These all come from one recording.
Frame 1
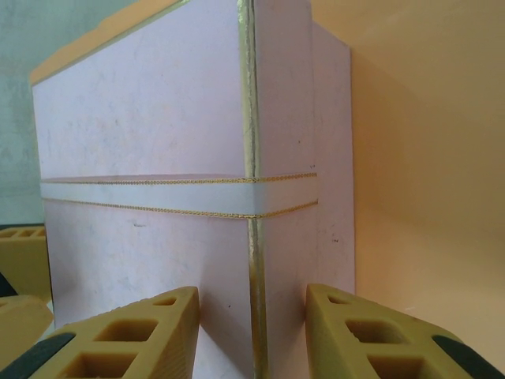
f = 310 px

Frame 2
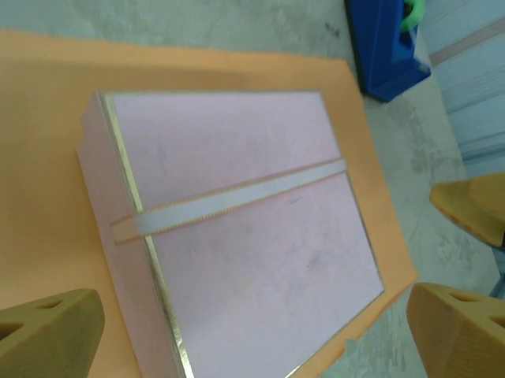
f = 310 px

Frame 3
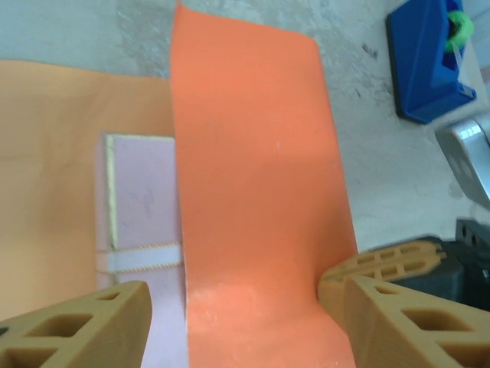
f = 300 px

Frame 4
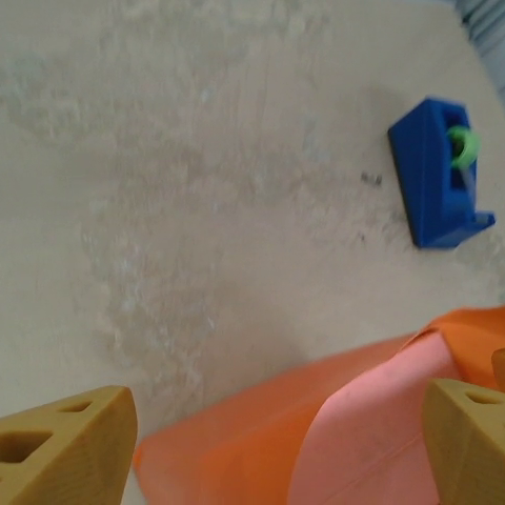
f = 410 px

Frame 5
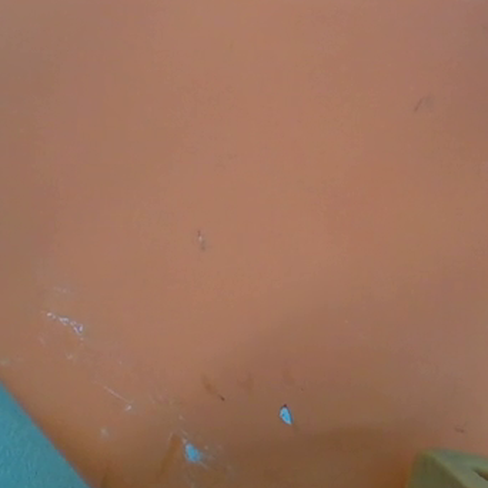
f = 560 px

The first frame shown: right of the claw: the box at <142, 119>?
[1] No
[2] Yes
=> 1
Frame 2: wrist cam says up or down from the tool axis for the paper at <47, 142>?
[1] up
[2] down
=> 1
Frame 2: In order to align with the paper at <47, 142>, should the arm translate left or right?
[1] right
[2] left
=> 2
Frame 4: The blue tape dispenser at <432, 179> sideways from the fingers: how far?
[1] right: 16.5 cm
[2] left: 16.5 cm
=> 1
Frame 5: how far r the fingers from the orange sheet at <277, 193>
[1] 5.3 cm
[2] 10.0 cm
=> 1
